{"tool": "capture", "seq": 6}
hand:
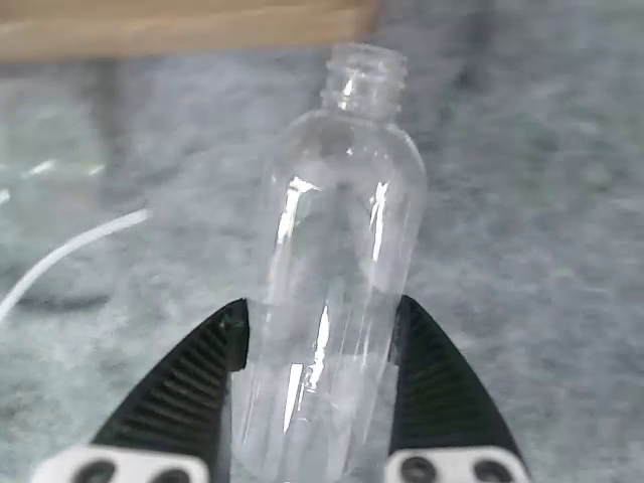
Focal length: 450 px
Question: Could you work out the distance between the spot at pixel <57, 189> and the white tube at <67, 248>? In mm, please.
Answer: around 19 millimeters

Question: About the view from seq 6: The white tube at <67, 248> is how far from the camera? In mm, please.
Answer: around 148 millimeters

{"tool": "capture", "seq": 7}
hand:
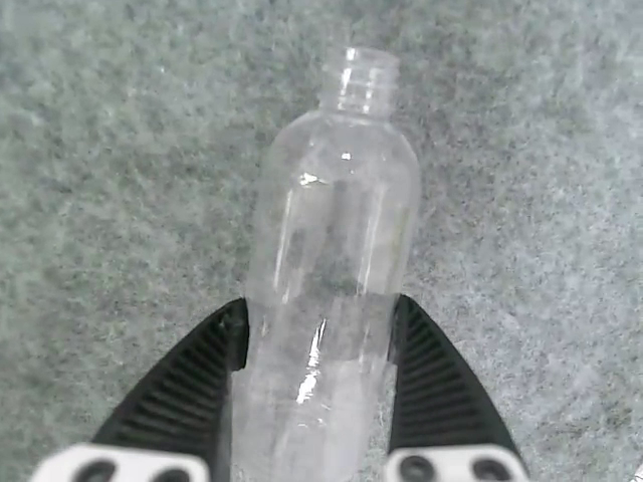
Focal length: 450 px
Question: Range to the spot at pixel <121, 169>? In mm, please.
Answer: around 128 millimeters

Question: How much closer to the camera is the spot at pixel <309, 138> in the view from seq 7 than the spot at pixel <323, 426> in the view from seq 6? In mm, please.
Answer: 24 millimeters

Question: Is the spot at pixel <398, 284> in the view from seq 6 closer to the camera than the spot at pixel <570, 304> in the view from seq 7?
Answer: yes

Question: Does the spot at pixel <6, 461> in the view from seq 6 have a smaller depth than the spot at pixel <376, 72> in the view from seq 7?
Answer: no

